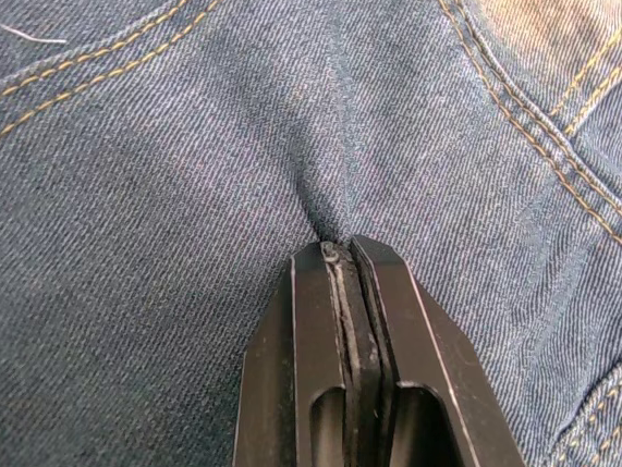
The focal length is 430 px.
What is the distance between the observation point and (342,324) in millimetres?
67

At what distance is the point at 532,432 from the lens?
0.299 feet

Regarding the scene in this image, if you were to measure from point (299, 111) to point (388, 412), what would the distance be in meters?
0.065

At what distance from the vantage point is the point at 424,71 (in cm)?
10.6

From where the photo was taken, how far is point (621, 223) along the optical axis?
0.106 m

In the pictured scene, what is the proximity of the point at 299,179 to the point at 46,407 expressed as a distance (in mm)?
65

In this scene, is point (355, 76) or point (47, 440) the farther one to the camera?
point (355, 76)

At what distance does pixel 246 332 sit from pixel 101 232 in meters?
0.035

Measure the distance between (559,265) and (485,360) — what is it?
0.032m

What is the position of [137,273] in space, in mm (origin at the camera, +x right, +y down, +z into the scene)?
(-34, 8, 85)

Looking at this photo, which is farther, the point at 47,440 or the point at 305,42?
the point at 305,42

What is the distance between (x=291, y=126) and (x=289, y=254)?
0.028 m

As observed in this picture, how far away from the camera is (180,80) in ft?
0.305

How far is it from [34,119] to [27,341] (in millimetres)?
43

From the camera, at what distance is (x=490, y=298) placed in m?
0.097

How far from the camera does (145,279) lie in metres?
0.085

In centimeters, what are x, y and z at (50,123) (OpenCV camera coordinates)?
(-5.1, -2.2, 8.4)

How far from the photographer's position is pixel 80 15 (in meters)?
0.089

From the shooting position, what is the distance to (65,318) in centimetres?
8.0

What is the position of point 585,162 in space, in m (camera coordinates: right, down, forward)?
(0.069, -0.018, 0.107)
